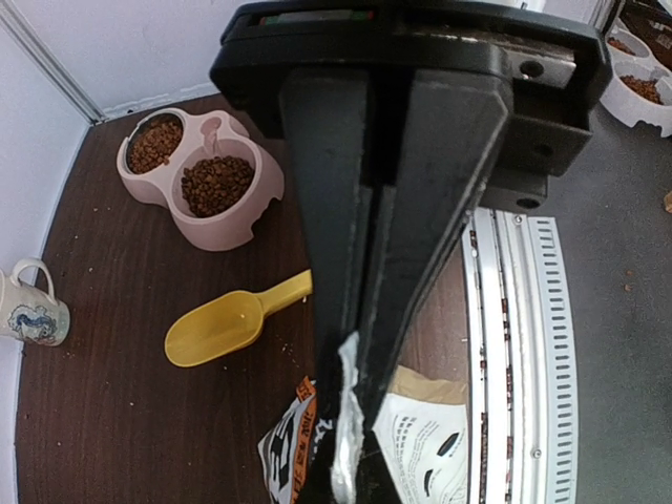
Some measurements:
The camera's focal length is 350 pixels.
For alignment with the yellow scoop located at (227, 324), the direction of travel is left.
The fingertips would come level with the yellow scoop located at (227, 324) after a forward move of 24.3 cm.
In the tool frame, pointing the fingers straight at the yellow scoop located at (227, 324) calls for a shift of 13.2 cm to the left and 12.7 cm down.
